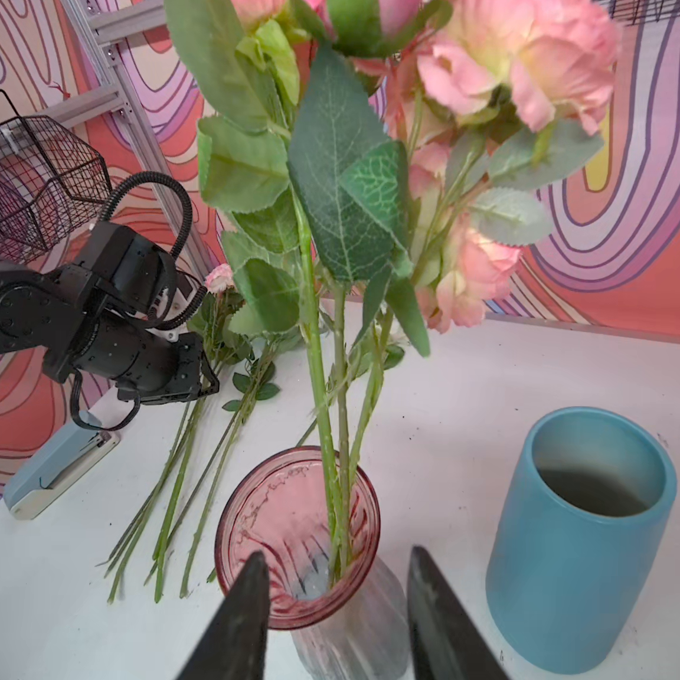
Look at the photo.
**Question:** Reading the scene right to left like a line of text, which comes first, the vase seen at column 347, row 658 or the teal cup seen at column 587, row 468?
**Answer:** the teal cup

**Question:** One statement says the teal cup seen at column 587, row 468 is right of the image centre; another says it is left. Which should be accepted, the second or the first?
**Answer:** the first

**Question:** If the picture were mirrored top-to-bottom, would the vase seen at column 347, row 658 then sit nearer the top edge than the teal cup seen at column 587, row 468?
**Answer:** yes

**Question:** Scanning the photo from top to bottom, do you reach the teal cup seen at column 587, row 468 before the vase seen at column 347, row 658?
**Answer:** yes

